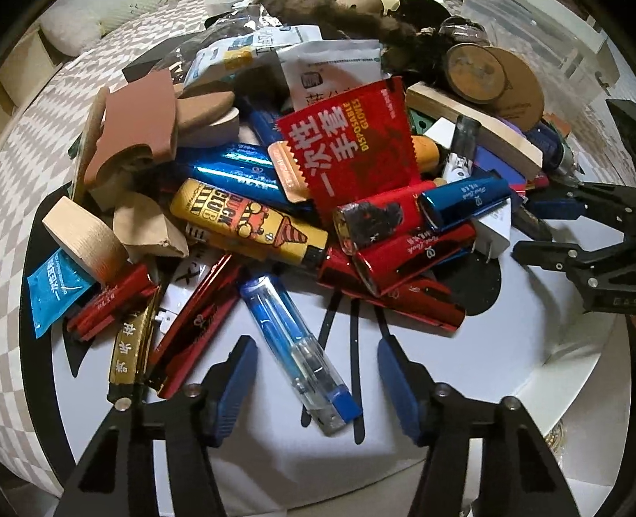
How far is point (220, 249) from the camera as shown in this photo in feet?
0.417

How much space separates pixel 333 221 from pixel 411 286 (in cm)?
4.9

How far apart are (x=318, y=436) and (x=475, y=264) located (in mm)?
136

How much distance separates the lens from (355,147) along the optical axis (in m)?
0.103

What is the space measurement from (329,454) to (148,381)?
0.097 m

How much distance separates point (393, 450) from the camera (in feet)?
0.329

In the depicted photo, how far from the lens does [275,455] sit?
9.7 cm

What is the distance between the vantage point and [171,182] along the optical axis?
0.372 ft

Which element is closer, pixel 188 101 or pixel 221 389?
pixel 221 389

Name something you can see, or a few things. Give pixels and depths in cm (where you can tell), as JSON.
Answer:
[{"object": "clear blue lighter", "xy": [297, 348]}, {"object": "red packet", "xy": [359, 155], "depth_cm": 10.6}, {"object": "white table", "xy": [523, 324], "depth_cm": 12.6}]

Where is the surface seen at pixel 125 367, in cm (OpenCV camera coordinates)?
(-9.9, 5.4, 9.2)

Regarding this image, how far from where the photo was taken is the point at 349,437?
0.103 meters

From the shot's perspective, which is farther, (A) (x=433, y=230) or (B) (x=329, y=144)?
(A) (x=433, y=230)

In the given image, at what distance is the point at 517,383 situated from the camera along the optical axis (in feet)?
0.367

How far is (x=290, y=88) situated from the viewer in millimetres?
106

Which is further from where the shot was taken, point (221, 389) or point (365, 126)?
point (365, 126)

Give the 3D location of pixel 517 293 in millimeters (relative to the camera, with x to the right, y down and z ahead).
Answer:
(139, 21, 133)

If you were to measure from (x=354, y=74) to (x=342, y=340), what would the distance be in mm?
145
